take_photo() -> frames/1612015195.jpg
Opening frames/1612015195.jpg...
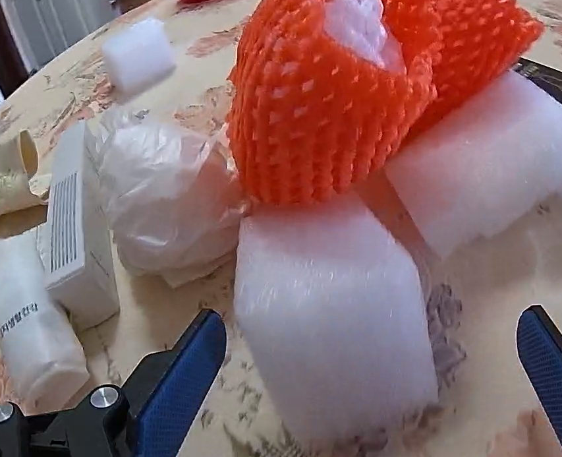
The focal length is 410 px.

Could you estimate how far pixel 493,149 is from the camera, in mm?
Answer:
148 mm
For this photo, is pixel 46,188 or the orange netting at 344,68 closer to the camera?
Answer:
the orange netting at 344,68
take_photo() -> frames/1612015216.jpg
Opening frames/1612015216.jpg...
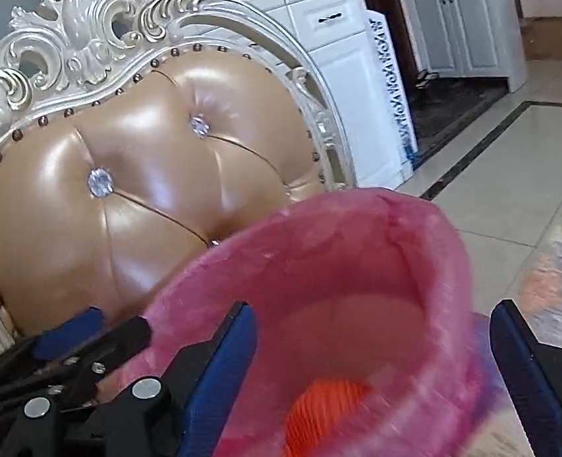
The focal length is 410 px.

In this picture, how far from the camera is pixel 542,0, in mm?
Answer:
2889 mm
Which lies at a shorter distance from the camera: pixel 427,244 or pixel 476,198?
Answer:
pixel 427,244
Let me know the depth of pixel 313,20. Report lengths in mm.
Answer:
1500 mm
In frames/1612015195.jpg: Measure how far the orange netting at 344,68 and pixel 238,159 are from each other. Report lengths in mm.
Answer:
61 mm
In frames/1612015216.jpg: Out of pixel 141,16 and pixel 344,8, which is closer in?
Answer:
pixel 141,16
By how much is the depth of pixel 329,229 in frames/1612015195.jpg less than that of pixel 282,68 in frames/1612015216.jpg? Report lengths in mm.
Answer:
373 mm
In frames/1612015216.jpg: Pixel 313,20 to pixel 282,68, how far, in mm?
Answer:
1178 mm
